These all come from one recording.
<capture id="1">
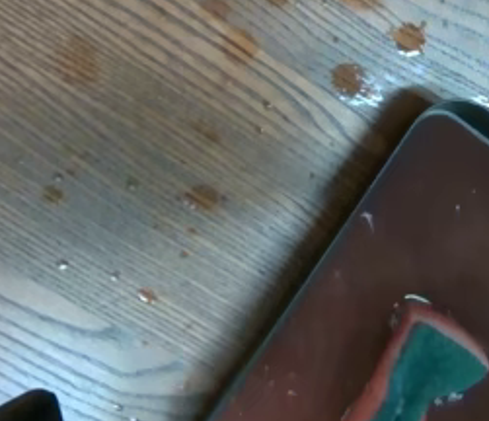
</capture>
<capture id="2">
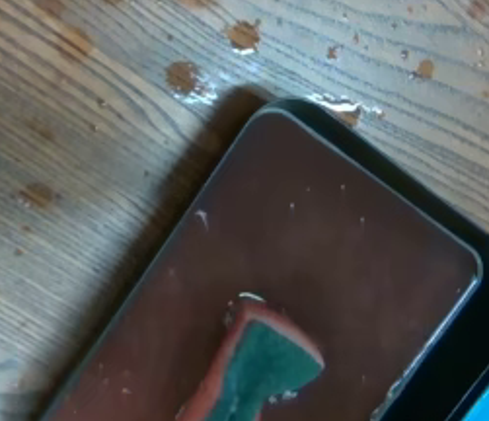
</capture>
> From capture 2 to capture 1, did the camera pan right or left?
left
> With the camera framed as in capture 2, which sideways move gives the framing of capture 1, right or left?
left
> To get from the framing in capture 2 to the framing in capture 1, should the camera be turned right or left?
left
